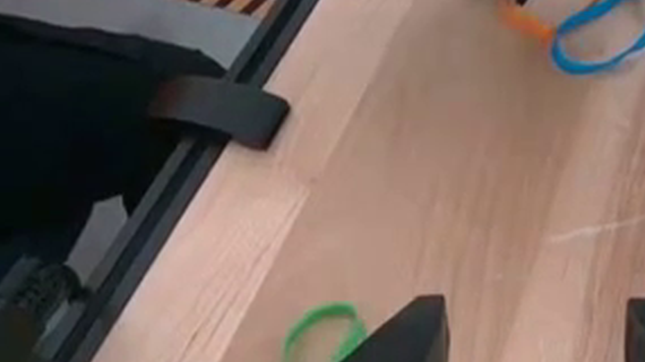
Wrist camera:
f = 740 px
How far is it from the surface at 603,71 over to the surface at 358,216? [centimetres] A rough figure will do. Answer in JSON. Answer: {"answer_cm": 13}
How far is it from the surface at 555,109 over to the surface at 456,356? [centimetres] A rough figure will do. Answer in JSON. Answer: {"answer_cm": 12}
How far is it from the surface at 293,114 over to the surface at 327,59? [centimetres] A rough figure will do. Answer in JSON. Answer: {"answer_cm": 3}
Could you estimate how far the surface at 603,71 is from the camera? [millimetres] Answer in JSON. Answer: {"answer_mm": 308}
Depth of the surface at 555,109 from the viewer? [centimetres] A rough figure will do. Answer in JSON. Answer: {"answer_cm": 30}
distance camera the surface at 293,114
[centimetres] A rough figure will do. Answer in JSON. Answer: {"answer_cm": 32}
